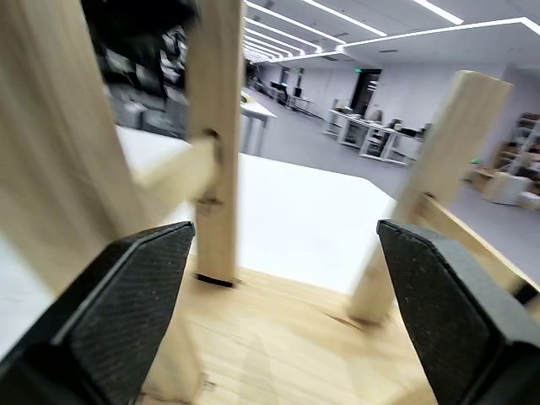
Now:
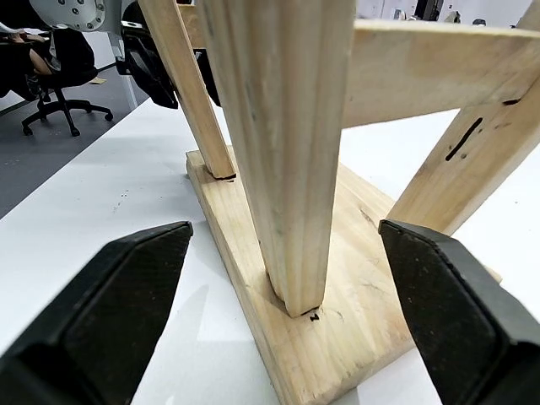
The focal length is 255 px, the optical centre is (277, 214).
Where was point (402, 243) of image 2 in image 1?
on the gripper
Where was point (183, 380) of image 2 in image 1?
out of view
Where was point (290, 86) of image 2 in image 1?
moved
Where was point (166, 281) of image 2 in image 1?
on the gripper
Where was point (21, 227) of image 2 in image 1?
out of view
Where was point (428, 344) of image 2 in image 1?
on the gripper
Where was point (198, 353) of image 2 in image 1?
out of view
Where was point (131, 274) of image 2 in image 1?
on the gripper
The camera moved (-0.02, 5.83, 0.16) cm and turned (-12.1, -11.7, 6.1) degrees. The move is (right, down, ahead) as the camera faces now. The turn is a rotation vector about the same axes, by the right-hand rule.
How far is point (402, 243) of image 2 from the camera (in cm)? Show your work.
Match in image 1: it moves with the camera, so can't triangulate
Depth ~ 8.4 cm
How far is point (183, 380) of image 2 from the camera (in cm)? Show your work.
Match in image 1: out of view, so can't triangulate
Depth ~ 12.2 cm
